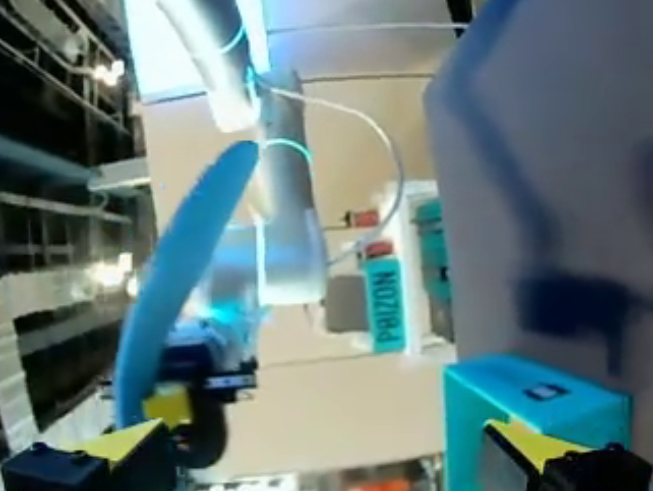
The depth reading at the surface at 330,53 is 2.16m.
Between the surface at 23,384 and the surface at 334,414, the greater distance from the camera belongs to the surface at 23,384.
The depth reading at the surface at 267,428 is 2.48m.
